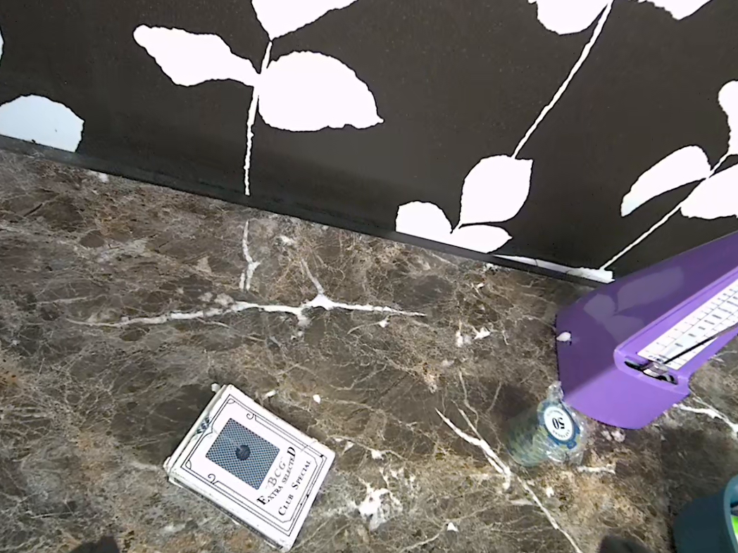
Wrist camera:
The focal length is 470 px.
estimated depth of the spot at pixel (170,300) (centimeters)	37.4
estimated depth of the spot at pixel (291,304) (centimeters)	41.0
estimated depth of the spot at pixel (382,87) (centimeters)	40.2
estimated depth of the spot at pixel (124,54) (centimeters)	37.7
